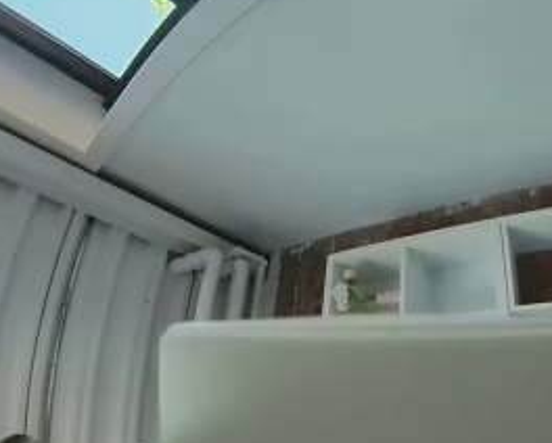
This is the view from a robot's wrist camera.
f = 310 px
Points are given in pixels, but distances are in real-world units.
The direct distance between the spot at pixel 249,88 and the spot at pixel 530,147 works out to 100.9 cm.
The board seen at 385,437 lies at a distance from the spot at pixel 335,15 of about 98.6 cm.
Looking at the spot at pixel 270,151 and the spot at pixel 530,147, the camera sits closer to the spot at pixel 530,147.
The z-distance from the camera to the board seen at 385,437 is 4.4 cm.
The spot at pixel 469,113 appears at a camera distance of 92.5 cm.
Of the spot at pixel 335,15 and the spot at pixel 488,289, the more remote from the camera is the spot at pixel 488,289.
